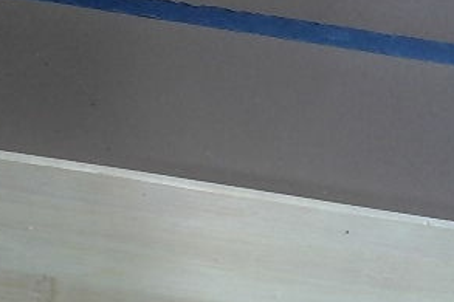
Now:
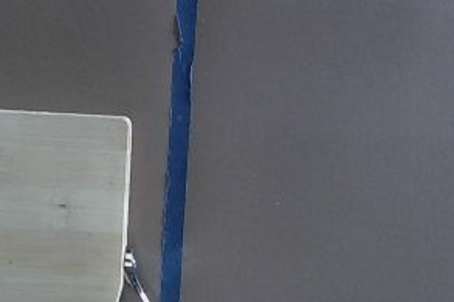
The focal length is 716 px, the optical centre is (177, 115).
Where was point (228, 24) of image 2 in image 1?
out of view
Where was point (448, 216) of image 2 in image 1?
out of view
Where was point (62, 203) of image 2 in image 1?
out of view
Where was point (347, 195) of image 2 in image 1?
out of view
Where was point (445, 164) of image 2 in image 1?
out of view
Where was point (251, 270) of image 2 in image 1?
out of view
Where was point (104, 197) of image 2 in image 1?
out of view
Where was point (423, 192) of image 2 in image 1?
out of view
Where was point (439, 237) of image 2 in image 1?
out of view
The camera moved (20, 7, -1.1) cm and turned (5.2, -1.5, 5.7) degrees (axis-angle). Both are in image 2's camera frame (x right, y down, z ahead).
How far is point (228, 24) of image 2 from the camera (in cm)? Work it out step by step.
In image 1: out of view, so can't triangulate
Depth ≈ 35.3 cm
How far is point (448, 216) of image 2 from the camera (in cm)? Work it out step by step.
In image 1: out of view, so can't triangulate
Depth ≈ 35.3 cm
